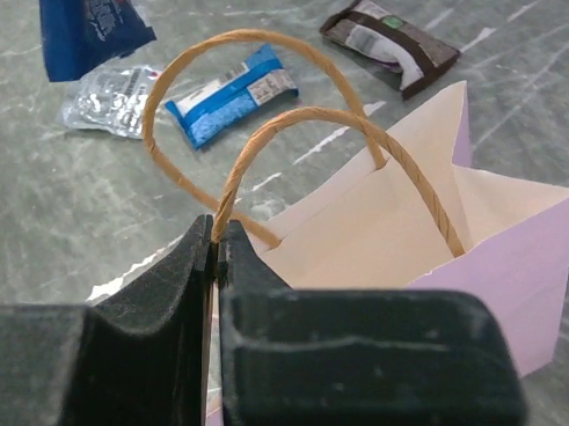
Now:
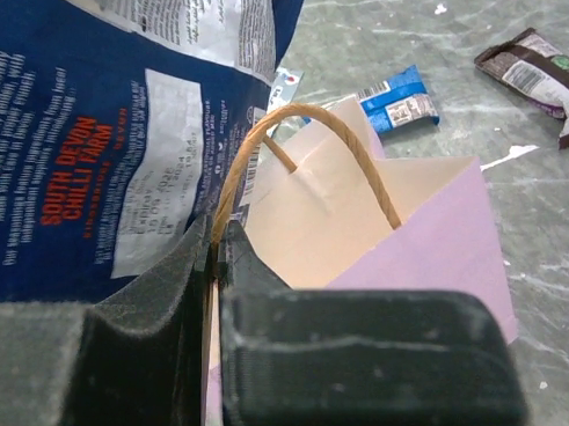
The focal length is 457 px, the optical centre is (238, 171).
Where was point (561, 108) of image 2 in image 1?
[397, 63]
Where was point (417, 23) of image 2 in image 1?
[264, 2]
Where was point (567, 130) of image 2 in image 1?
[405, 82]
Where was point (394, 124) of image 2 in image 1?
[258, 102]
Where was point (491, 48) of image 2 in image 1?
[332, 16]
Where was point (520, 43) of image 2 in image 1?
[355, 9]
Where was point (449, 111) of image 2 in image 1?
[305, 82]
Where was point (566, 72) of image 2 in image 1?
[396, 30]
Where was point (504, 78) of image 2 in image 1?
[347, 43]
